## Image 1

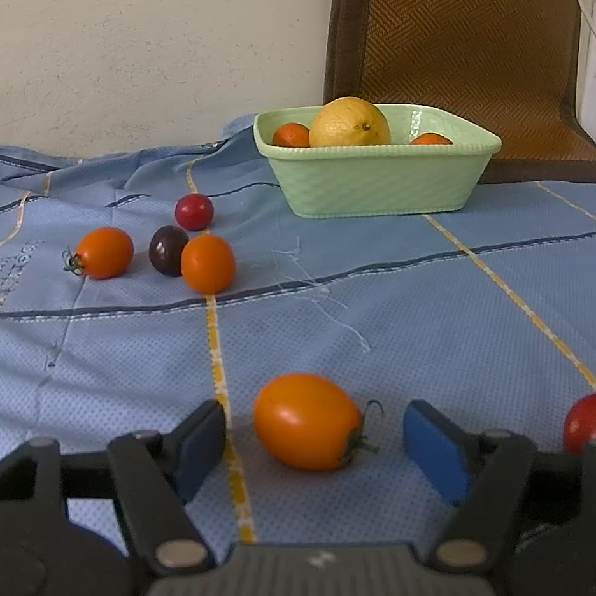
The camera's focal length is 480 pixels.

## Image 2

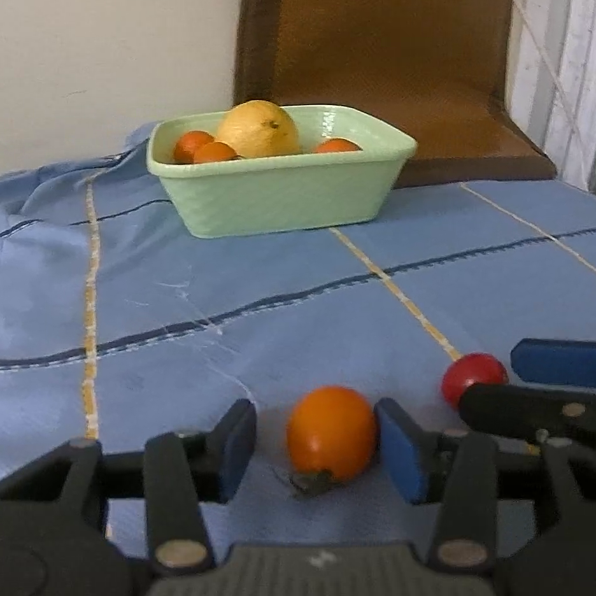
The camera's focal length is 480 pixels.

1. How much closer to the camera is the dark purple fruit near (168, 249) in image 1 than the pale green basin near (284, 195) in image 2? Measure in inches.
1.4
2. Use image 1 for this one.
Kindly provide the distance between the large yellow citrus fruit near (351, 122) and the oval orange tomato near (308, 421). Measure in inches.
10.7
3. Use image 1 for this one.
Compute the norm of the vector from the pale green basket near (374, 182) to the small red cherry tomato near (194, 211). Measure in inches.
4.7
